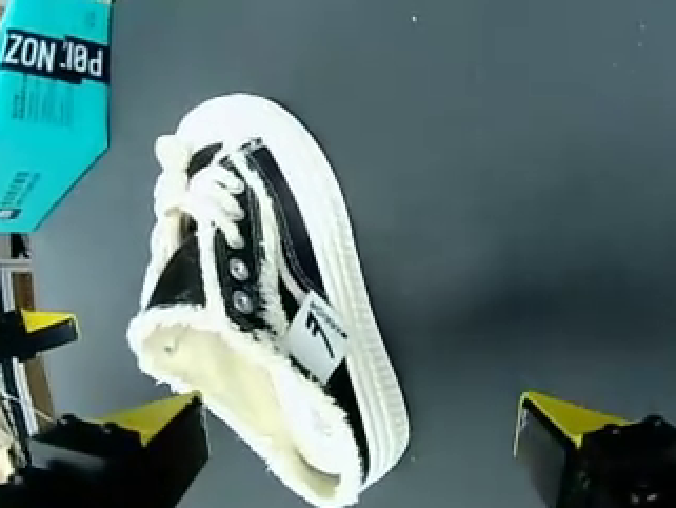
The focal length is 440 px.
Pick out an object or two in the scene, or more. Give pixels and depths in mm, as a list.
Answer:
- shoebox [45,102]: 379 mm

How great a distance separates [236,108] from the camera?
0.260 meters

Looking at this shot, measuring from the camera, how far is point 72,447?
0.232 ft

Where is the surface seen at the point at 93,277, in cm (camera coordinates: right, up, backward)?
(-29.2, -3.1, -47.2)

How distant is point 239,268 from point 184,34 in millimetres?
282

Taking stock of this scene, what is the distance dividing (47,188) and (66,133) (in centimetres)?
13.7

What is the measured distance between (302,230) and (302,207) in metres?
0.013

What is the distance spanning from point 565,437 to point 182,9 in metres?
0.451

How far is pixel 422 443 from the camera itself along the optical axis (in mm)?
238

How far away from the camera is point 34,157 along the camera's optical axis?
405 millimetres

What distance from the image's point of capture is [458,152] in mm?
222

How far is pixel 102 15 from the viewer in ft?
1.499

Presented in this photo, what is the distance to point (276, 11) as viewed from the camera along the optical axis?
294 mm

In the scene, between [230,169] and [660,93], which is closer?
[660,93]

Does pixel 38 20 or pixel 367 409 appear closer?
pixel 367 409

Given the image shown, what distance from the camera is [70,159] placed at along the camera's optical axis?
1.440 ft

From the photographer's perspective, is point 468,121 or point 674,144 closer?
point 674,144

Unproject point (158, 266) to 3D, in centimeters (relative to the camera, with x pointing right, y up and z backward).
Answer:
(-10.1, -0.8, -23.6)
